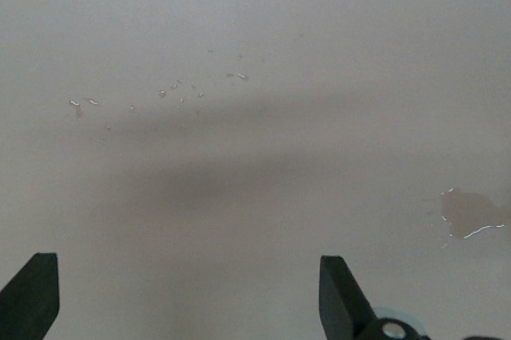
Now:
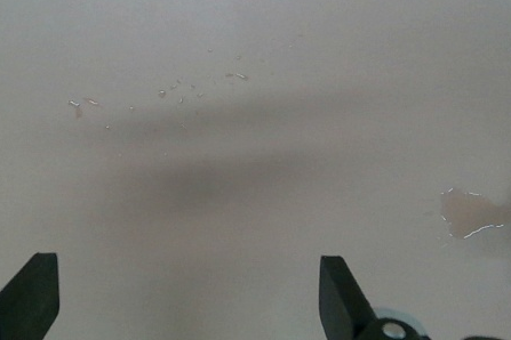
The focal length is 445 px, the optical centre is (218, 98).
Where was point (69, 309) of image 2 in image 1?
[69, 309]
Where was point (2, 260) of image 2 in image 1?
[2, 260]
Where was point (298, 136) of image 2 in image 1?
[299, 136]
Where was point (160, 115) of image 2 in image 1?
[160, 115]
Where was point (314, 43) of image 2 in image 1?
[315, 44]
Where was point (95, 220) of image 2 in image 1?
[95, 220]
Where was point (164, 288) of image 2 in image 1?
[164, 288]
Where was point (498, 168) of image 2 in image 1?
[499, 168]
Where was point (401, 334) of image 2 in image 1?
on the gripper
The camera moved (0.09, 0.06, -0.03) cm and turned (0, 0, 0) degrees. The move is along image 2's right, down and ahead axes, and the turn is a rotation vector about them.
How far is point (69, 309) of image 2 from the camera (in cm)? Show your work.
In image 1: (69, 309)
Lens distortion: small
Without the rotation = (69, 309) rotated by (0, 0, 0) degrees = (69, 309)
Parallax in x = 69 - 69 = 0 px, too small to triangulate
Depth ≈ 59.0 cm
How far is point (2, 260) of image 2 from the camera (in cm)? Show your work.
In image 1: (2, 260)
Lens distortion: small
Without the rotation = (2, 260) rotated by (0, 0, 0) degrees = (2, 260)
Parallax in x = 2 - 2 = 0 px, too small to triangulate
Depth ≈ 57.5 cm
